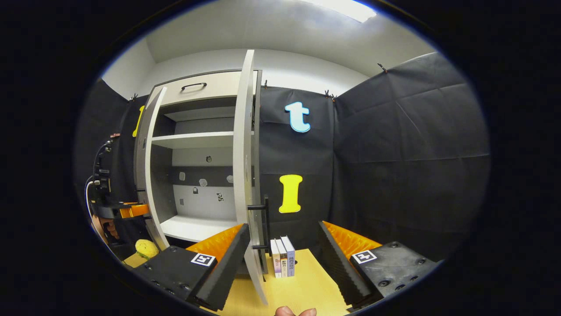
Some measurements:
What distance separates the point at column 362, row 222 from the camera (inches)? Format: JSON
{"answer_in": 8.8}
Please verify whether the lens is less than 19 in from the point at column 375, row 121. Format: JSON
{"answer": true}
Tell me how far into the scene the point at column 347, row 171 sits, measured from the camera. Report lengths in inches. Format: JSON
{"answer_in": 11.2}
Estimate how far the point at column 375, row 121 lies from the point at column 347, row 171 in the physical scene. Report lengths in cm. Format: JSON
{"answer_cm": 13.7}
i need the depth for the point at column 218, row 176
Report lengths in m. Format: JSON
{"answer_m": 0.215}
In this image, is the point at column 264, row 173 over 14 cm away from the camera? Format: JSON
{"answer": true}
